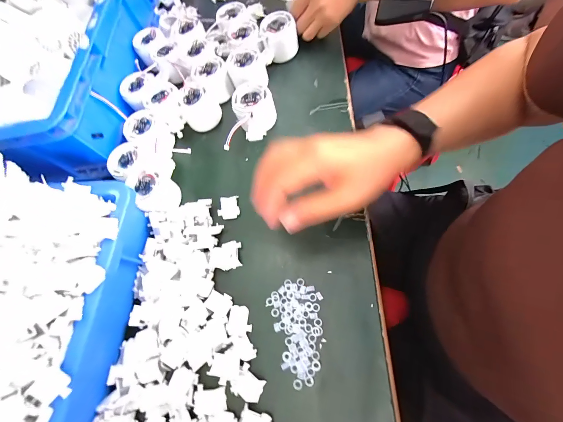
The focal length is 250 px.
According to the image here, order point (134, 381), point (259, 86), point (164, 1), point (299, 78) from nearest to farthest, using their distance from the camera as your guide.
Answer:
1. point (134, 381)
2. point (259, 86)
3. point (299, 78)
4. point (164, 1)

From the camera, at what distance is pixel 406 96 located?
25.28 inches

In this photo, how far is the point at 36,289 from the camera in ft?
0.771

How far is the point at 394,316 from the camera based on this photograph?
51.2 centimetres

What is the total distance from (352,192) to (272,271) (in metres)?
0.150

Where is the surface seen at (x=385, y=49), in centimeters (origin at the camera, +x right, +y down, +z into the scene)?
(25.3, -39.6, 62.1)

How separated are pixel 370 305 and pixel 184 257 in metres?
0.225

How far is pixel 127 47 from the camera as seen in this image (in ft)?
1.581

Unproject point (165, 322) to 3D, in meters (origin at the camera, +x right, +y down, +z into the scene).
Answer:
(-0.131, 0.127, 0.288)

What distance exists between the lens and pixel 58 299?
242 mm

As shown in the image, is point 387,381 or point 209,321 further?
point 209,321

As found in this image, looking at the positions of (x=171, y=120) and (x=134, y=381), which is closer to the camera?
(x=134, y=381)

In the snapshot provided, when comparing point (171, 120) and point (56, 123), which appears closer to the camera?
point (56, 123)

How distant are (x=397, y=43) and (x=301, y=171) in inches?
22.27

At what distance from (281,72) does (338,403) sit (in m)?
0.466

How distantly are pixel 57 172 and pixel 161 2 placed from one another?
0.460m

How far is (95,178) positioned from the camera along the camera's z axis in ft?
1.345

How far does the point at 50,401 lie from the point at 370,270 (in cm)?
32.5

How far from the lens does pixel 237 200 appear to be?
35.6 centimetres

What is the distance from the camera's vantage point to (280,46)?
1.386 feet

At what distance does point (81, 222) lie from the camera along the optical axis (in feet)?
0.932

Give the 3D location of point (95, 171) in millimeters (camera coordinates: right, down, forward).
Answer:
(-298, -63, 408)

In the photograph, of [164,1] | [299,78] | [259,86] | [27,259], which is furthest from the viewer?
[164,1]
